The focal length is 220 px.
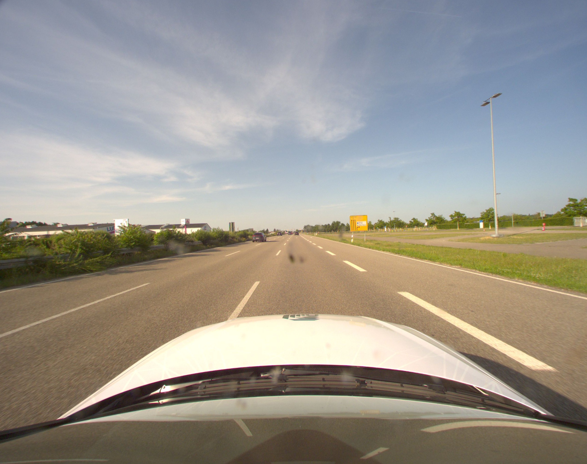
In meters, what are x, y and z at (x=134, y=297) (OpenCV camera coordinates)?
(-4.06, 1.65, 5.48)

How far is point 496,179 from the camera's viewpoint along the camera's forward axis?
3098 centimetres

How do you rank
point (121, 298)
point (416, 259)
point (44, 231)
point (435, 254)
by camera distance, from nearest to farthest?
point (121, 298) → point (416, 259) → point (435, 254) → point (44, 231)

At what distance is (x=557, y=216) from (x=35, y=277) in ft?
305

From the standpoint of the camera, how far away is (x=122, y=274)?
8.80 meters

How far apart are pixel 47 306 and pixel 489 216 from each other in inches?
3056

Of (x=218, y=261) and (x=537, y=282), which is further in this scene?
(x=218, y=261)

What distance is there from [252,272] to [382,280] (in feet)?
15.4

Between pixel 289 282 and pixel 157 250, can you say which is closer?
pixel 289 282

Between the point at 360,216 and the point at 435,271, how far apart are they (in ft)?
77.4

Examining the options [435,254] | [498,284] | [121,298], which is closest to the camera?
[121,298]

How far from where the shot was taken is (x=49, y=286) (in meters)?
6.85

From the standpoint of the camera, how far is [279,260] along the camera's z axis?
39.3ft

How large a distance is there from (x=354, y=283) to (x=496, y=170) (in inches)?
1469

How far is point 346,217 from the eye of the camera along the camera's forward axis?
31.2 m

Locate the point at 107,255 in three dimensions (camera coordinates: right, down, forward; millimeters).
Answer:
(-8374, 1083, 9692)

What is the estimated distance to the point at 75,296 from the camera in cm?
560

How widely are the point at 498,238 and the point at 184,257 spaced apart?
126ft

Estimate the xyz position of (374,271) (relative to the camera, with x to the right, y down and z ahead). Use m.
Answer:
(2.87, 1.52, 8.24)

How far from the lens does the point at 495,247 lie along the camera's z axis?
22.0 m

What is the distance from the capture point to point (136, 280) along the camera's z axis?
748 centimetres

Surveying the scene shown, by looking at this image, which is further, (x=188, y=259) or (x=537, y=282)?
(x=188, y=259)

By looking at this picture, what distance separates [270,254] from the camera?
15.2 meters
